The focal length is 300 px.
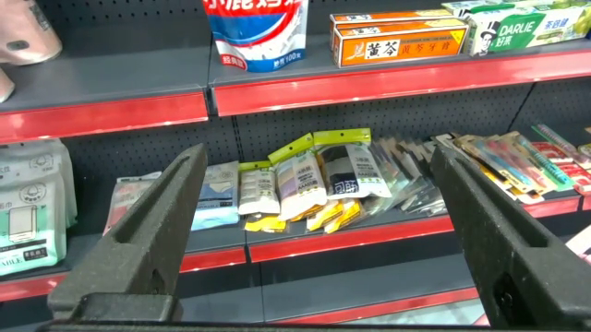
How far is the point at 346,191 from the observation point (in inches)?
26.58

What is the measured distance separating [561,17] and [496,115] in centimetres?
52.0

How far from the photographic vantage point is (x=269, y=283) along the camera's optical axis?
3.314 ft

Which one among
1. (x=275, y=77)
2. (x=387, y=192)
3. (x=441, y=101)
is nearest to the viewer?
(x=275, y=77)

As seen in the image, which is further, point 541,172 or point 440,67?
point 541,172

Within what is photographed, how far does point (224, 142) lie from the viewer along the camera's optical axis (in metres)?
0.83

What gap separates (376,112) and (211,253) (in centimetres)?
56.4

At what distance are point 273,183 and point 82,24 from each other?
517 millimetres

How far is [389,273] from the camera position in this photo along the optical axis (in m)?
1.02

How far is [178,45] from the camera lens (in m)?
0.52

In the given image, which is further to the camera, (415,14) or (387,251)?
(387,251)

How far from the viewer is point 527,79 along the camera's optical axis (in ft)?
1.55

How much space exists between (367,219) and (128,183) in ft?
2.01

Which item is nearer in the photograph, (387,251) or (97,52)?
(97,52)

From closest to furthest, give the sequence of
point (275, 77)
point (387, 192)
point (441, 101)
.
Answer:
1. point (275, 77)
2. point (387, 192)
3. point (441, 101)

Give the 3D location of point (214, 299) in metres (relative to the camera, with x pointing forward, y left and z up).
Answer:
(0.986, 0.246, -0.432)

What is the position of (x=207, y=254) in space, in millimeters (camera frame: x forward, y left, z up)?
(696, 190, -204)

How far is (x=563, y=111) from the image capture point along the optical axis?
97.7 cm

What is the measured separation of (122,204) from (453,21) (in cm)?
78.0

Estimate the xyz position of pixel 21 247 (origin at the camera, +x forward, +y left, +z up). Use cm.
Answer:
(67.6, 58.9, -18.1)

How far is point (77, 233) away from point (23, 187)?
15.5 cm

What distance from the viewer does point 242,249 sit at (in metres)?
0.70

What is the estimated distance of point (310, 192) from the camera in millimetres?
703
